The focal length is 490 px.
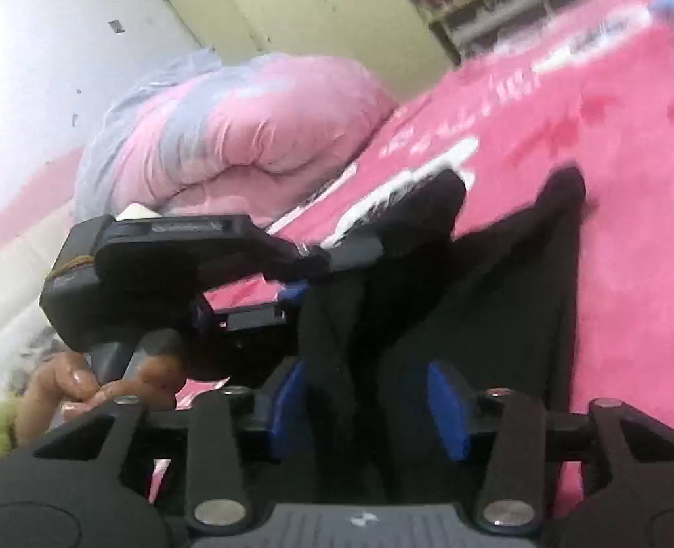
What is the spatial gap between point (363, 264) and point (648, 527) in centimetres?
19.0

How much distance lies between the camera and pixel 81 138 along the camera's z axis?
5.648 feet

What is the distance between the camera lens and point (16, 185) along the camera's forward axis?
1.442 metres

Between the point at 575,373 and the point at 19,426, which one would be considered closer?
the point at 575,373

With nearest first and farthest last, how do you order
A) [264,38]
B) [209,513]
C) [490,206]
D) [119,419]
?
[209,513], [119,419], [490,206], [264,38]

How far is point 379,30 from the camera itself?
2.073 meters

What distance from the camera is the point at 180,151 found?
91.7 cm

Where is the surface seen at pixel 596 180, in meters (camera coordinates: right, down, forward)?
(0.167, -0.060, 0.282)

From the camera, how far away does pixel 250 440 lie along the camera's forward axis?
86 millimetres

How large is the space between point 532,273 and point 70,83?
2.127 m

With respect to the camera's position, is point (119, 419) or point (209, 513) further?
point (119, 419)

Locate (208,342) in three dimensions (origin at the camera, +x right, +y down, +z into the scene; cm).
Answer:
(-7.6, 4.1, 28.1)

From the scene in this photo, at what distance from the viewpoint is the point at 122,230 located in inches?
8.63

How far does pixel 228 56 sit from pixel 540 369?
2577 millimetres

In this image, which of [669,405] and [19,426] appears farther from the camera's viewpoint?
[19,426]

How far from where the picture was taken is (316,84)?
0.957 meters

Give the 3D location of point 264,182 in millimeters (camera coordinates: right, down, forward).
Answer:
(-142, -178, 937)

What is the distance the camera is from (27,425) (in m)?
0.229

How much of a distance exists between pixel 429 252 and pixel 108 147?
1116 mm

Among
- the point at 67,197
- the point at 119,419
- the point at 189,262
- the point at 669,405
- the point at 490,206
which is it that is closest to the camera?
the point at 119,419

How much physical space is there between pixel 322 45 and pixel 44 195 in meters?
1.443

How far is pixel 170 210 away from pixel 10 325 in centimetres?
71.7

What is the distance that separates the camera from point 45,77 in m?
1.650
